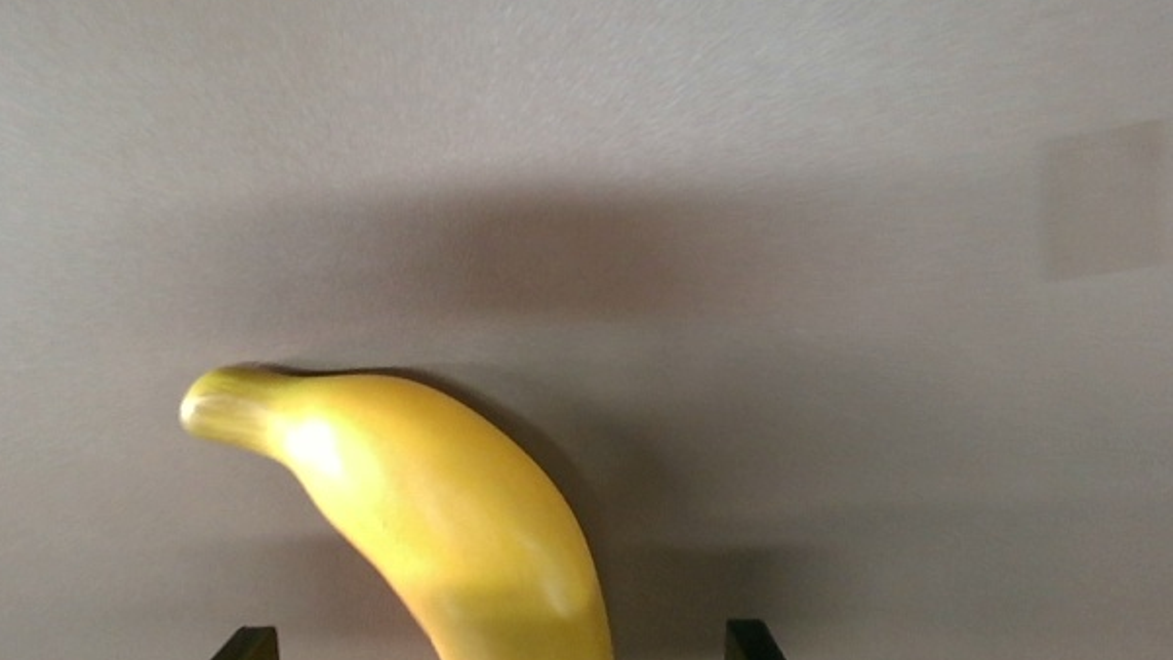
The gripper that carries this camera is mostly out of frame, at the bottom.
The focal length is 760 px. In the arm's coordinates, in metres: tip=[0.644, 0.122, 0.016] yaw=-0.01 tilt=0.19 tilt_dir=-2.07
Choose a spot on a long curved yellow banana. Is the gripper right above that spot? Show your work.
Long curved yellow banana: pixel (428, 491)
Spot straight below the gripper: (507, 640)
Error right in the picture ~ -0.013 m
Error up in the picture ~ 0.039 m
Picture right, in the arm's axes = (cos(yaw), sin(yaw)) = (cos(-0.01), sin(-0.01)) = (1.000, -0.010)
Picture up, in the arm's axes = (-sin(yaw), cos(yaw)) = (0.010, 1.000)
Move = error right * picture right + error up * picture up = -0.013 * (1.000, -0.010) + 0.039 * (0.010, 1.000) = (-0.013, 0.039) m
Goal = tip + move = (0.644, 0.122) + (-0.013, 0.039) = (0.631, 0.161) m
Distance to move = sqrt((-0.013)**2 + 0.039**2) = 0.041 m
Lined up (within 0.02 m)? 0.041 >= 0.02, so no
